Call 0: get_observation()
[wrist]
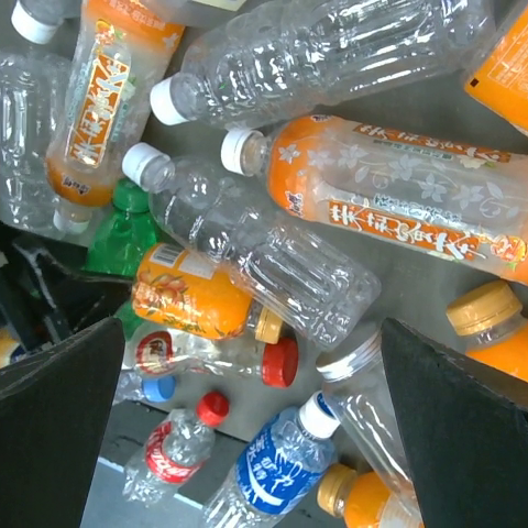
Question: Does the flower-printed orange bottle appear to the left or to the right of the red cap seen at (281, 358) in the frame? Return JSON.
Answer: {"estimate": "right"}

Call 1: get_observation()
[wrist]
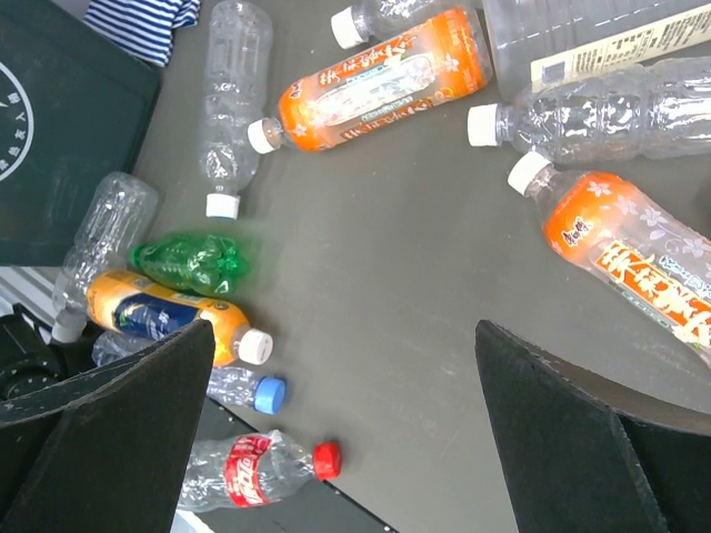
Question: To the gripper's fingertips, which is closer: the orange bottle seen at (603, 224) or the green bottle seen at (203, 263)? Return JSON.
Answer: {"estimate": "orange bottle"}

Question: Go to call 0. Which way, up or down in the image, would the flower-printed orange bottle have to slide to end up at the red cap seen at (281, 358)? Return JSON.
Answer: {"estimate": "down"}

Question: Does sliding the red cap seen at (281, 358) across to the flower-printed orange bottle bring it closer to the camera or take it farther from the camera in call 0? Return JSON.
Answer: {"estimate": "closer"}

